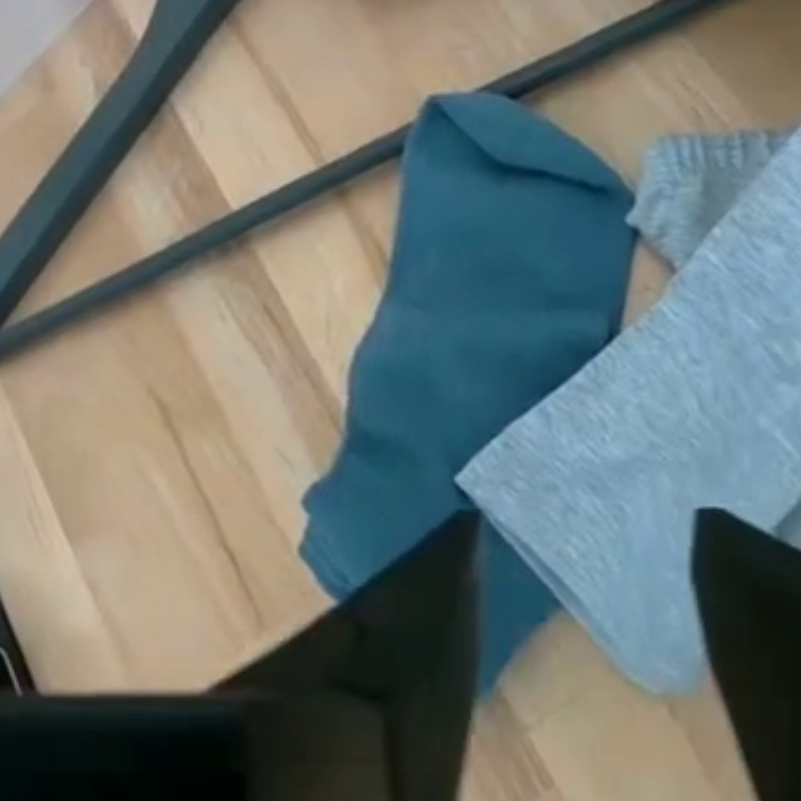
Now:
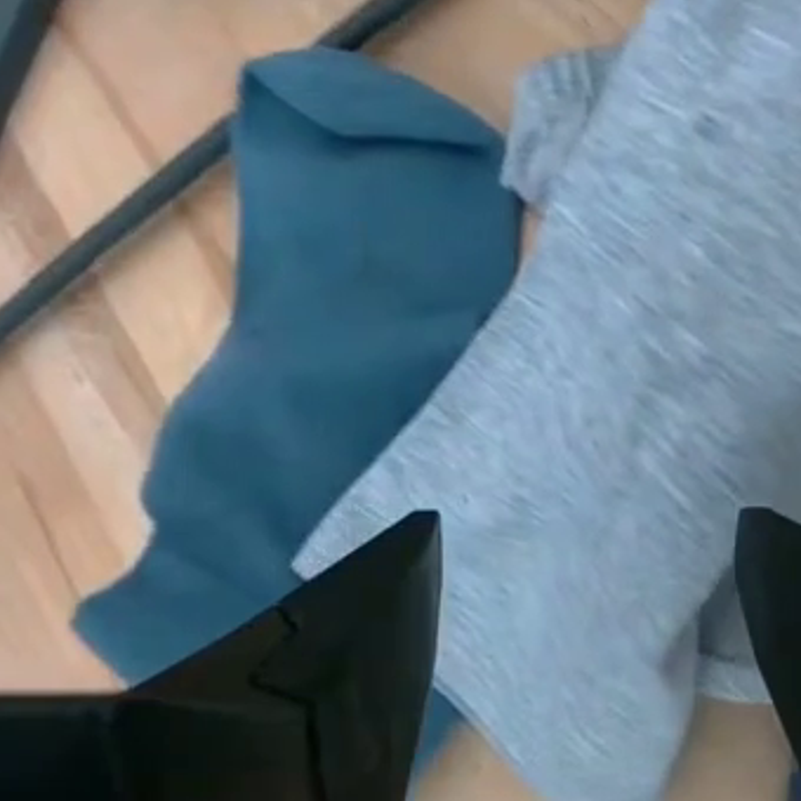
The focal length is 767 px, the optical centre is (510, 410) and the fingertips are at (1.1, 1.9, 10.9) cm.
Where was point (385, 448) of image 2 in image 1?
[539, 401]
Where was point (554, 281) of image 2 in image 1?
[692, 300]
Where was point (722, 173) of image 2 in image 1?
out of view
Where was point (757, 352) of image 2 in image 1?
out of view
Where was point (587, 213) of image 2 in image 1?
[730, 259]
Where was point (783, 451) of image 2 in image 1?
out of view
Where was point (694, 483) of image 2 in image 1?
[798, 437]
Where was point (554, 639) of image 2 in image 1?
[663, 540]
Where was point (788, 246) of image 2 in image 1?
out of view
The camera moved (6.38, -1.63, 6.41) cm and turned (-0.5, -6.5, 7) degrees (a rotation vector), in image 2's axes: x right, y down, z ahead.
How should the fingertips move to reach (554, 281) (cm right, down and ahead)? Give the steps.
In image 1: (692, 300)
Lens distortion: small
Corrected for the turn = (692, 300) rotated by (0.5, 6.5, -7) degrees = (771, 262)
Shift in x = 771 - 554 = 217 px
Pixels from centre = 771 - 510 = 261 px
Depth = (focal length * move right - pixels from centre * move ahead) / shift = (767 * 6.38 - 261 * 6.41) / 217 = (4893.46 - 1673.01) / 217 = 3220.45 / 217 = 14.8 cm
Right of the camera = (x - centre x) * depth / focal length = (554 - 510) * 14.8 / 767 = 0.8 cm
Down from the camera = (y - centre y) * depth / focal length = (281 - 410) * 14.8 / 767 = -2.5 cm
Offset = (right, down, depth) - fingertips = (0.8, -2.5, 14.8) - (1.1, 1.9, 10.9) = (-0.3, -4.4, 3.9) cm
Between the fingers? no
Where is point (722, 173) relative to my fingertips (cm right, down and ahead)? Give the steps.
In image 1: out of view, so can't triangulate
Estimated depth: about 12.2 cm
Right of the camera = (x - centre x) * depth / focal length = (722 - 510) * 12.2 / 767 = 3.4 cm
Down from the camera = (y - centre y) * depth / focal length = (173 - 410) * 12.2 / 767 = -3.8 cm
Offset = (right, down, depth) - fingertips = (3.4, -3.8, 12.2) - (1.1, 1.9, 10.9) = (2.3, -5.7, 1.3) cm
Between the fingers? no
